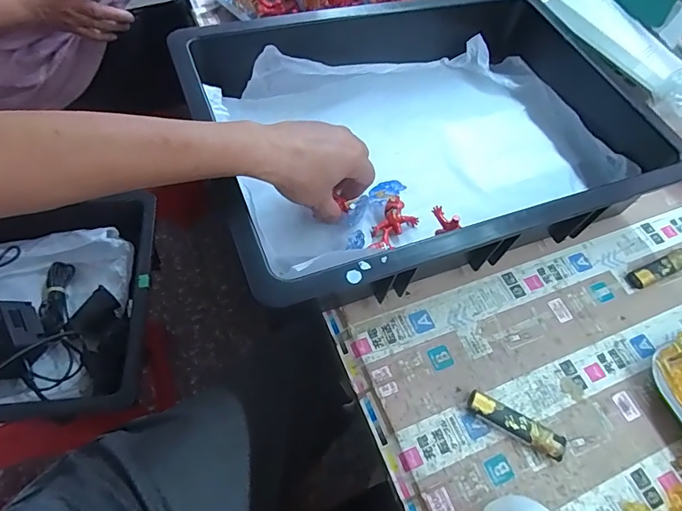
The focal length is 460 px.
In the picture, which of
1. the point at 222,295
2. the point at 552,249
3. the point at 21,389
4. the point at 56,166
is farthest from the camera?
the point at 222,295

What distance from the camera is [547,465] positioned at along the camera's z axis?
14.47 inches

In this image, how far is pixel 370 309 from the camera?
41.9cm

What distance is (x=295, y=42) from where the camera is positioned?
516 mm

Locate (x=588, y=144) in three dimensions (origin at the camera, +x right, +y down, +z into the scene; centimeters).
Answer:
(28.5, -12.8, 52.1)

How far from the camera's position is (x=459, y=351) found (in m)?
0.41

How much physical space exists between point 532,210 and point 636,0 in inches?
19.53

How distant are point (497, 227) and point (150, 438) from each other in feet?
1.34

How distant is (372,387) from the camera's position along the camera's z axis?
1.271 ft

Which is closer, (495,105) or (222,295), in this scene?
(495,105)

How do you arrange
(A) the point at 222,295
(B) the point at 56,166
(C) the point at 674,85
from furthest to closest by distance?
(A) the point at 222,295, (C) the point at 674,85, (B) the point at 56,166

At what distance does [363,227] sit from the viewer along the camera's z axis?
0.46m

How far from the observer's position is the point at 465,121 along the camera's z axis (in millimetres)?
553

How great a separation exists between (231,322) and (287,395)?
0.62 m

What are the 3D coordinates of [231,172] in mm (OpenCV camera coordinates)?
(-81, -62, 340)

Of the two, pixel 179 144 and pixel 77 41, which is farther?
pixel 77 41

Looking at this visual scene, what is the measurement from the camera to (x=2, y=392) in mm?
594

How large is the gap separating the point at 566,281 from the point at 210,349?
874 millimetres

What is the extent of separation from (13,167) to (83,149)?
0.131ft

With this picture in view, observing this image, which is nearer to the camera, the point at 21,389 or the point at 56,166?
the point at 56,166

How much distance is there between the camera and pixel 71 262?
0.68m

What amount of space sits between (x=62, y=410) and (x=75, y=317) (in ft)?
0.47

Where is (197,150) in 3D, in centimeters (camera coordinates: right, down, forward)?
(-10.1, -7.4, 32.1)
